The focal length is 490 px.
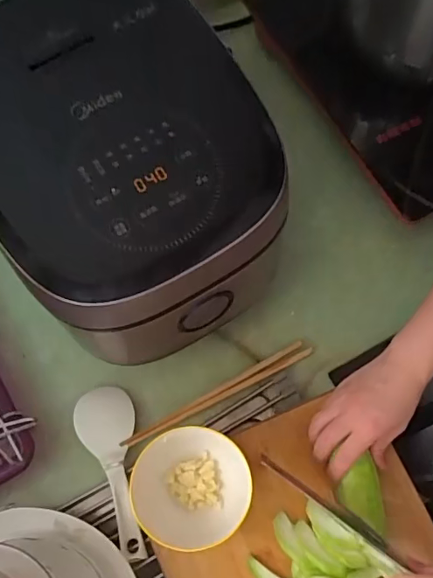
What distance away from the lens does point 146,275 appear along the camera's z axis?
411mm

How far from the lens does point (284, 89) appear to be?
2.505ft

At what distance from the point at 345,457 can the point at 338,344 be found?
16.4cm

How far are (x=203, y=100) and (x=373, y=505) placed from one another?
39.4cm

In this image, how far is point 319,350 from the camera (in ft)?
1.873

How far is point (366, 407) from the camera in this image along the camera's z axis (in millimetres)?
446

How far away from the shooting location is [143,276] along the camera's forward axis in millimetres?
411

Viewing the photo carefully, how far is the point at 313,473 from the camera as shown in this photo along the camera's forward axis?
490 mm

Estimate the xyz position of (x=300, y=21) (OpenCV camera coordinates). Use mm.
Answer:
(110, -322, 712)

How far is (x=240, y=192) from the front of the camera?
0.422m

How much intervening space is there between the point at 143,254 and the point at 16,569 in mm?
329

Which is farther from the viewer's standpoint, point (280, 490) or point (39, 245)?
point (280, 490)

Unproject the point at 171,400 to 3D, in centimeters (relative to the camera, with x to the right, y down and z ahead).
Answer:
(-5.3, 14.0, 56.9)

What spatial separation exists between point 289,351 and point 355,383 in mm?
111

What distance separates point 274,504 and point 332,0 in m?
0.605

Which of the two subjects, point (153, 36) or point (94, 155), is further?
point (153, 36)

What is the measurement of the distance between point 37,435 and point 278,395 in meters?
0.284

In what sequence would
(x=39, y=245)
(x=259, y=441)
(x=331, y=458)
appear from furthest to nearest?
1. (x=259, y=441)
2. (x=331, y=458)
3. (x=39, y=245)

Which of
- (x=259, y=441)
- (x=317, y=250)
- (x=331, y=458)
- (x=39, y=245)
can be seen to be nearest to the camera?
(x=39, y=245)

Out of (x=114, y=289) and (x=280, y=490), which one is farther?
(x=280, y=490)

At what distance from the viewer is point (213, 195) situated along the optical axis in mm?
417

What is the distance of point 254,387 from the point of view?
0.556m

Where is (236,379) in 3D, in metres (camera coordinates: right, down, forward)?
(0.025, 0.111, 0.553)
